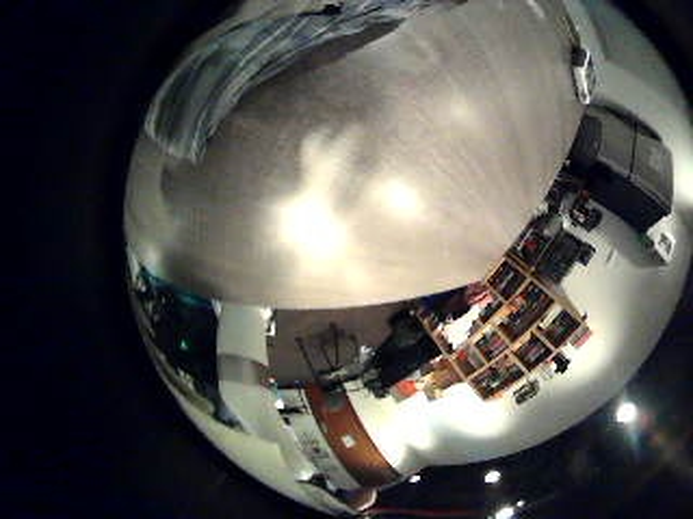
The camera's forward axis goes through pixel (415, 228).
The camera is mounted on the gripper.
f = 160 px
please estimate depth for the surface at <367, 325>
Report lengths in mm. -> 1792 mm
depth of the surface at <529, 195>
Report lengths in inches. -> 13.5 in
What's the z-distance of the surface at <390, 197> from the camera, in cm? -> 15.8 cm
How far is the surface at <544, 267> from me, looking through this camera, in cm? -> 150.3 cm
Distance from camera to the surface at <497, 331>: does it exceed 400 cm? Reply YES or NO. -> NO
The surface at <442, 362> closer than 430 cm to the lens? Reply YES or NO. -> YES
